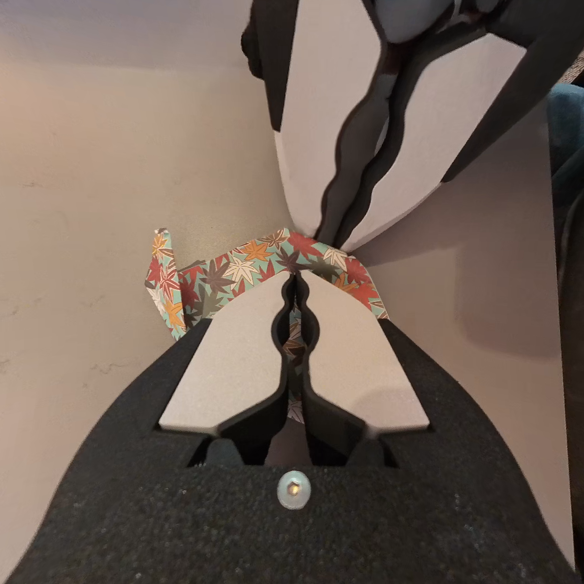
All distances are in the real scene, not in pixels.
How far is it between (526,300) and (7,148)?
11.81 inches

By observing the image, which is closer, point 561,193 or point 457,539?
point 457,539

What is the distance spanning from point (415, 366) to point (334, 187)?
11.2 centimetres

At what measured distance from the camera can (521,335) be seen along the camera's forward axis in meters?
0.135

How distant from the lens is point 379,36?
0.080m

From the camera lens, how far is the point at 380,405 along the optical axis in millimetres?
66

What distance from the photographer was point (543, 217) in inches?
5.73

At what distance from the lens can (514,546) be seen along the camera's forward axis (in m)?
0.041

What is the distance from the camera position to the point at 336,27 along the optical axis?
8.0 centimetres

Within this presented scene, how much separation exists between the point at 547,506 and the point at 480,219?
5.42 inches

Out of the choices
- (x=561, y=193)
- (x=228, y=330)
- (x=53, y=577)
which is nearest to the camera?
(x=53, y=577)

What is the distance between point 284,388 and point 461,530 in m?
0.043

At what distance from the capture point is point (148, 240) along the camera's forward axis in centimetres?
15.5

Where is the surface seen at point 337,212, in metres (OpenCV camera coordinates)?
(0.025, -0.043, 0.152)

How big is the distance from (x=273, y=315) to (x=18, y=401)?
14.5 cm

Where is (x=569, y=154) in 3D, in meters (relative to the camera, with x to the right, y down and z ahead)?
(0.246, -0.122, 0.242)

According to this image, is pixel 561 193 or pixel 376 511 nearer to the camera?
pixel 376 511

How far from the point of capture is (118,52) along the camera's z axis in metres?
0.180

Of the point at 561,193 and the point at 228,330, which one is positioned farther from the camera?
the point at 561,193

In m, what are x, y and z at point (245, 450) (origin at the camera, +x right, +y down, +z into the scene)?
(-0.012, 0.040, 0.071)

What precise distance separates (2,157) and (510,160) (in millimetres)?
290

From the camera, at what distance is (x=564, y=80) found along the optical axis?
947 millimetres

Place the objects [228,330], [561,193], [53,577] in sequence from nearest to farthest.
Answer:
1. [53,577]
2. [228,330]
3. [561,193]
